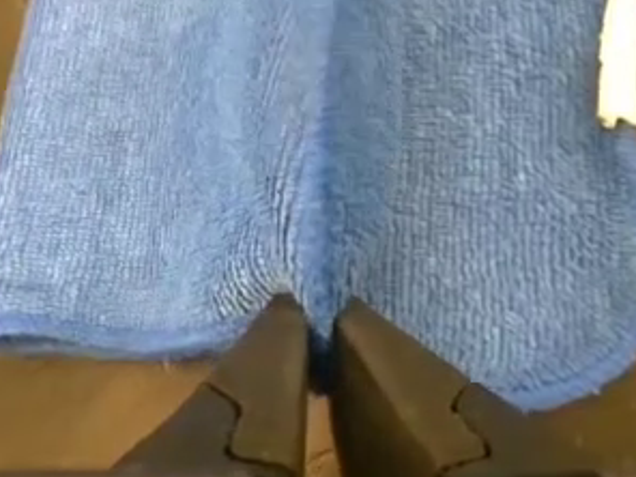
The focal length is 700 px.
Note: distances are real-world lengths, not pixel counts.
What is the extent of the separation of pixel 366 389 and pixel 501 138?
0.089 metres

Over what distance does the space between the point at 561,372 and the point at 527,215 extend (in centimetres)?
3.2

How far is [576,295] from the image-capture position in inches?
5.64

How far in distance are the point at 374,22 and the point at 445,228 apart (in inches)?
1.91

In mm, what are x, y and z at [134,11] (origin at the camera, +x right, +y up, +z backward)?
(-48, 59, -174)

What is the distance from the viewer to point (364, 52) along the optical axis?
151 mm

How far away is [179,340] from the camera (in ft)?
0.467

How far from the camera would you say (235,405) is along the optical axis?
0.069 m

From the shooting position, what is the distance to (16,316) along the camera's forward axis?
14.8 cm

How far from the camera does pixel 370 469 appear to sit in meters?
0.082

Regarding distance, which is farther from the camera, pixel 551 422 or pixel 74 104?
pixel 74 104

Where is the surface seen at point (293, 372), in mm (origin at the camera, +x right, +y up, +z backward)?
(-3, -15, -78)

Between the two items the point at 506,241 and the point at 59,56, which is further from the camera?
the point at 59,56

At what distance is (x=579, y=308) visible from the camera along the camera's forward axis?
143 mm

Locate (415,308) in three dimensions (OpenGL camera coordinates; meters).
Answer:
(0.019, -0.014, -0.140)

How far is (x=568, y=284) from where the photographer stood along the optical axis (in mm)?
144

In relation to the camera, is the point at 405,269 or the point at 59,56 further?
the point at 59,56

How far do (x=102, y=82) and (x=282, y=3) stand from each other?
50mm

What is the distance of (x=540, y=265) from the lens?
0.476 feet

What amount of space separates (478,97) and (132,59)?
8.4cm

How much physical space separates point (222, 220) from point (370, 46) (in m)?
0.050
